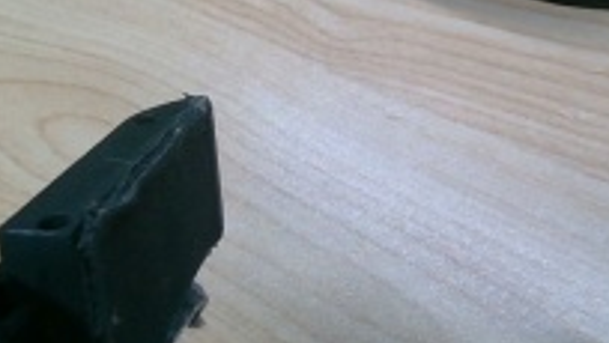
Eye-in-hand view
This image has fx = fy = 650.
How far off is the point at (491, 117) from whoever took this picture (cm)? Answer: ~14.7 centimetres
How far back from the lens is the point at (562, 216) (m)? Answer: ~0.132 metres
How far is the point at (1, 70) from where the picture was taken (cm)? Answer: ~17.3 centimetres
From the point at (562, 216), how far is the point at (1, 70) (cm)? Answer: ~13.9 centimetres
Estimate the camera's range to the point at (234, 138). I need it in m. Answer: ~0.153 metres
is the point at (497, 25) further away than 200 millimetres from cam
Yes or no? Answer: No
